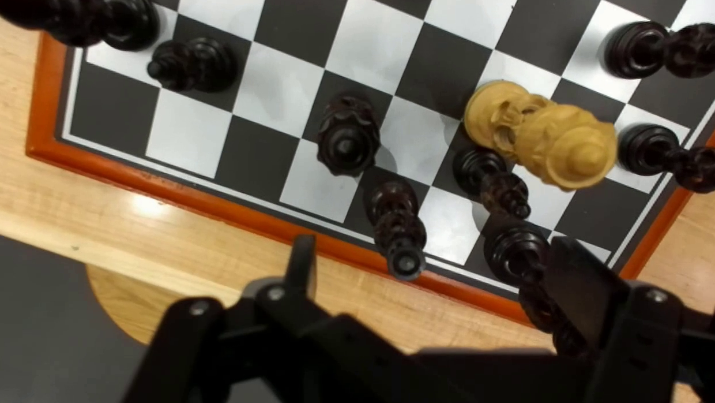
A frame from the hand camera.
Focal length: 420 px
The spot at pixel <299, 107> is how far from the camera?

0.230 m

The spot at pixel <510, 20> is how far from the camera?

0.215 m

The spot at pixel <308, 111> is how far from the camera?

0.231 m

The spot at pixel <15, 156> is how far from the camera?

0.259 m

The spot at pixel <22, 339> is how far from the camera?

1.438 m

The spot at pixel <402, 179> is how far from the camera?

0.243 m

